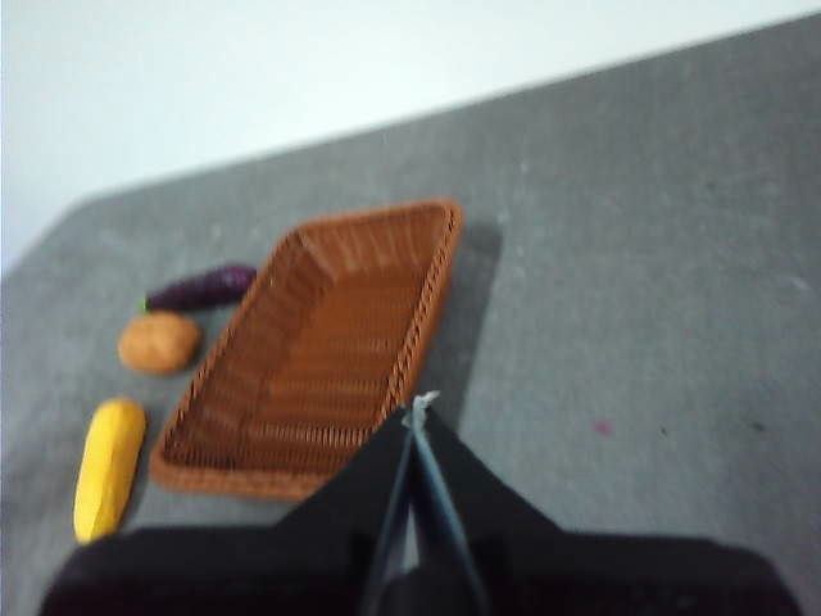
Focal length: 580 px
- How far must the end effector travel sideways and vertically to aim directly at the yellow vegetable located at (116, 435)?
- 256 millimeters to the left, 207 millimeters down
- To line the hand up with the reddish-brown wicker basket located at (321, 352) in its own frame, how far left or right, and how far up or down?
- 88 millimeters to the left, 154 millimeters down
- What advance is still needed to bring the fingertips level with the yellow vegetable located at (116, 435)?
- 303 millimeters
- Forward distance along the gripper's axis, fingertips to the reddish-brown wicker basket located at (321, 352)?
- 353 millimeters
